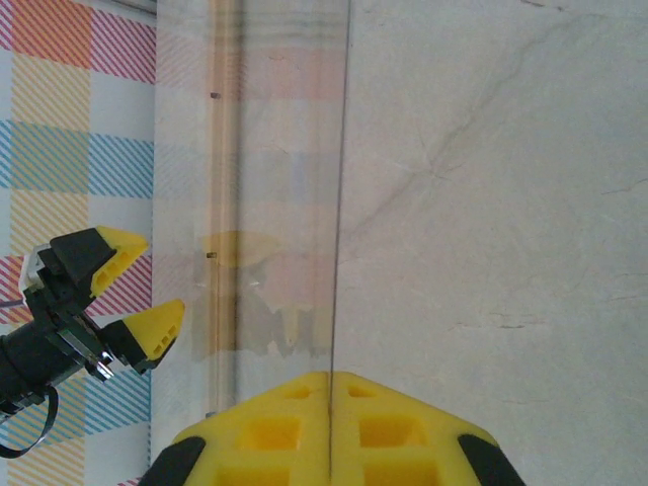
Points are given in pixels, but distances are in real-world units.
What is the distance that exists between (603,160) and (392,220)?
0.089m

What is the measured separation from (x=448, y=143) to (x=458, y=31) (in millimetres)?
45

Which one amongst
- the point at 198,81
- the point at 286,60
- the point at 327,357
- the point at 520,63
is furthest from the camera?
the point at 198,81

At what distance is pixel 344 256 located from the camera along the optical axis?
22.0 cm

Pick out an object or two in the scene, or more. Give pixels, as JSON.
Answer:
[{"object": "clear pane", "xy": [273, 204]}]

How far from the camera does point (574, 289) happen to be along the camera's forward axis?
127 millimetres

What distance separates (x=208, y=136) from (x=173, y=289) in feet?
0.736

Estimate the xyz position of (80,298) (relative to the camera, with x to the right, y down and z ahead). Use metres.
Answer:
(-0.180, 0.040, 0.297)

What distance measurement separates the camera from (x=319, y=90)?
238 millimetres

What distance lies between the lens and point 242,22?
1.050 feet

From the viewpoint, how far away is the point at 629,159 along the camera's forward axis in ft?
0.380

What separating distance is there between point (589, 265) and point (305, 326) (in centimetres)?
16.3

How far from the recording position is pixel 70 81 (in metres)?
0.543

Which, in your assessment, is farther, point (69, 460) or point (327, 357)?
point (69, 460)

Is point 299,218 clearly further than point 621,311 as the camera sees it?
Yes

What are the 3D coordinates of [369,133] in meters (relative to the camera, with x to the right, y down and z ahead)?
(0.026, -0.057, 0.204)

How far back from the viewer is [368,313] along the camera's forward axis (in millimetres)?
204

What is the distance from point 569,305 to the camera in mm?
128
